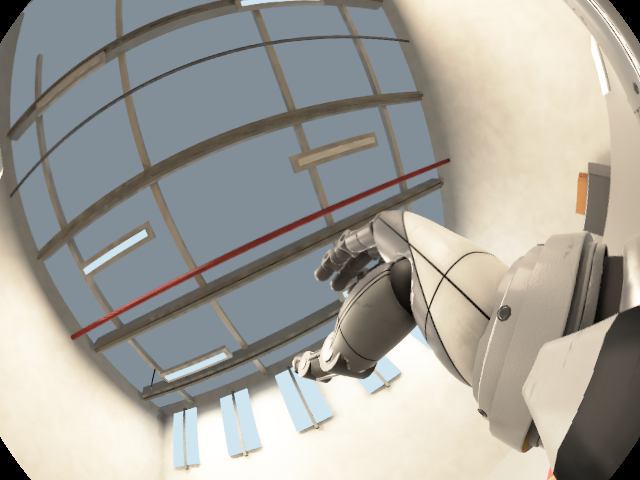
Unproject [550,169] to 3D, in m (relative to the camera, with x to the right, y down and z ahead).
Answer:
(3.691, -1.129, 2.141)

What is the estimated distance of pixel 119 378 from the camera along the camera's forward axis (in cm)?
267.4

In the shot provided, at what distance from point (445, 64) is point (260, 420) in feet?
24.476

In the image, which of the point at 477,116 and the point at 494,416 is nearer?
the point at 494,416

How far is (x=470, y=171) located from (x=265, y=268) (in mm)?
4321

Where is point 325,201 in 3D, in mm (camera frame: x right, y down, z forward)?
(91, -639, 3725)

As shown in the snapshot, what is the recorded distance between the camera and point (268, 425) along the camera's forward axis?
2967 millimetres

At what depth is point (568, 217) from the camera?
6.807ft

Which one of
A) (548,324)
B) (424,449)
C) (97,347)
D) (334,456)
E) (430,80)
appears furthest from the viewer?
(430,80)

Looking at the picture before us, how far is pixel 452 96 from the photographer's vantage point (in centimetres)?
323.8

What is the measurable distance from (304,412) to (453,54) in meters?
6.890

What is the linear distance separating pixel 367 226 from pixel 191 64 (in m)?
3.587

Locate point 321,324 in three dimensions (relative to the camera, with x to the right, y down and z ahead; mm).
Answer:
(28, 1575, 4024)

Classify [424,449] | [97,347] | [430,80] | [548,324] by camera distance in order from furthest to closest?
[430,80] → [97,347] → [424,449] → [548,324]

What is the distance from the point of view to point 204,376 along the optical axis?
339.3 centimetres

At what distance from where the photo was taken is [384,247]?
109 mm

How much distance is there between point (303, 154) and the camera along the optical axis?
312.7 cm

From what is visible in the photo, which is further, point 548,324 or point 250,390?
point 250,390

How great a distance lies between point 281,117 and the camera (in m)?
2.879

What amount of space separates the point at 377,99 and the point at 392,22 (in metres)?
2.427

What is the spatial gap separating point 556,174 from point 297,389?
5833 mm

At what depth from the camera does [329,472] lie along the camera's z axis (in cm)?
199.4

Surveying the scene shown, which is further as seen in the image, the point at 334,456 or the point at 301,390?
the point at 301,390
